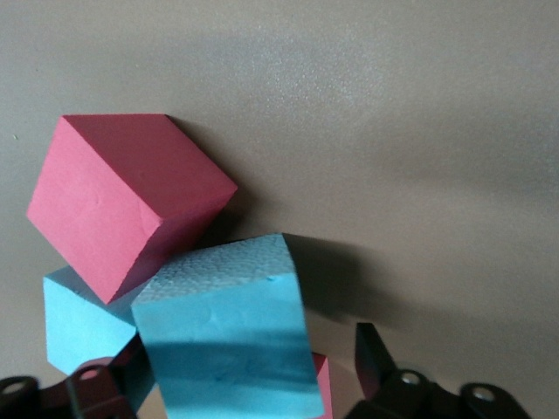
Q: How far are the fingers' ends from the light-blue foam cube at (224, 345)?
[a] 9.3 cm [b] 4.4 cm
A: b
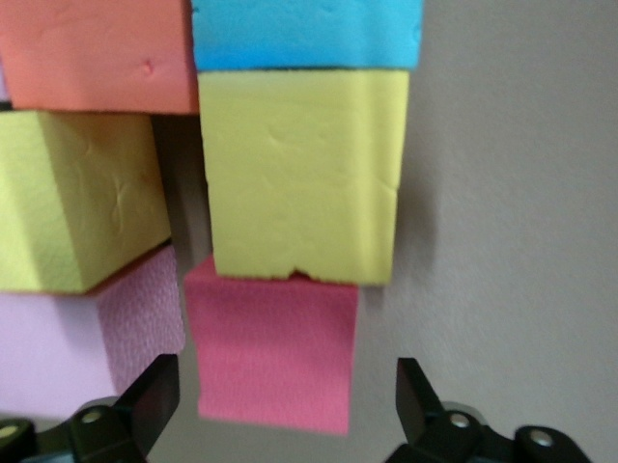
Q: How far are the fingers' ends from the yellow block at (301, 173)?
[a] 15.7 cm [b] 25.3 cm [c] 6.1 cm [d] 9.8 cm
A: d
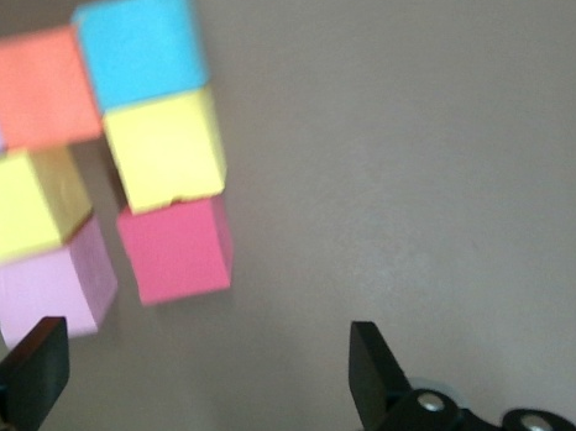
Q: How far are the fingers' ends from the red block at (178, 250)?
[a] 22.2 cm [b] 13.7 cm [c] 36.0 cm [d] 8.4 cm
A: b
